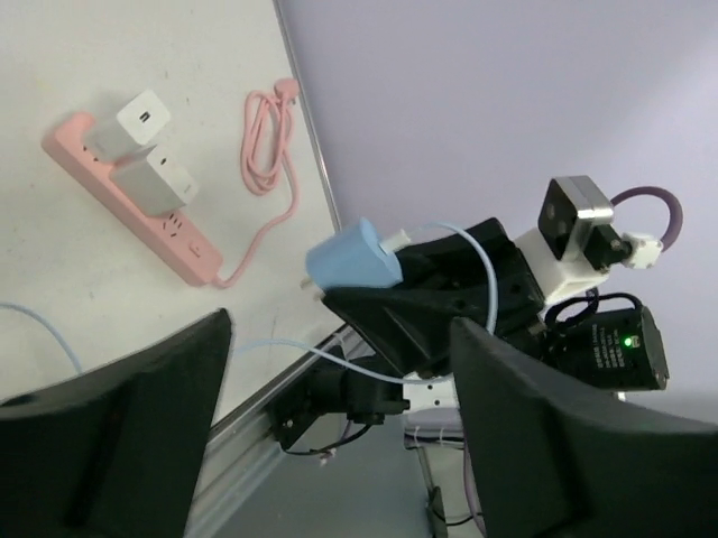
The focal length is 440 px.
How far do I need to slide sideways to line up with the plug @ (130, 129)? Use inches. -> left 7.4 in
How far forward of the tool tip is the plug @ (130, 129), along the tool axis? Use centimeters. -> 24.0 cm
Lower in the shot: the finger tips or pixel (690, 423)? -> pixel (690, 423)
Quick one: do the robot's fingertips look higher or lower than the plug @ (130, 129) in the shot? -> lower
